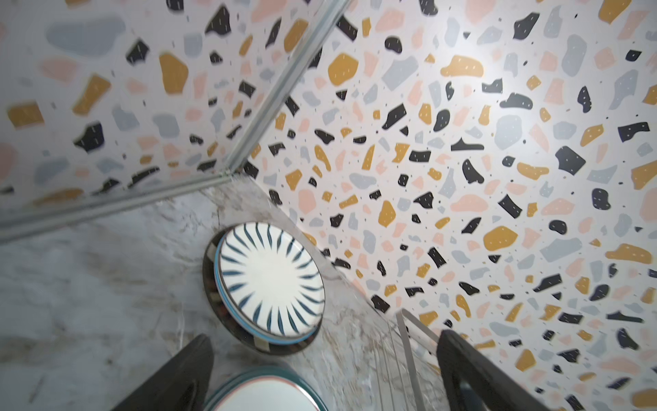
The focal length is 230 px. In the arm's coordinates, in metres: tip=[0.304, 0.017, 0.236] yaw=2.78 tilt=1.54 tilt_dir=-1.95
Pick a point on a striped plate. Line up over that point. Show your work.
Striped plate: pixel (271, 281)
Going straight down, the gripper lands: below the picture
Offset right in the picture ≈ 0.051 m
Offset up in the picture ≈ 0.229 m
Picture right, in the arm's axes = (cos(yaw), sin(yaw)) = (cos(2.78), sin(2.78)) = (-0.935, 0.354)
Picture up, in the arm's axes = (-sin(yaw), cos(yaw)) = (-0.354, -0.935)
Move = offset right × picture right + offset up × picture up = 0.051 × (-0.935, 0.354) + 0.229 × (-0.354, -0.935) = (-0.129, -0.196) m
New position = tip + move = (0.304, 0.017) + (-0.129, -0.196) = (0.175, -0.179) m
Distance to move = √((-0.129)² + (-0.196)²) = 0.235 m
Lined up to begin with (within 0.02 m)? 0.235 ≥ 0.02, so no
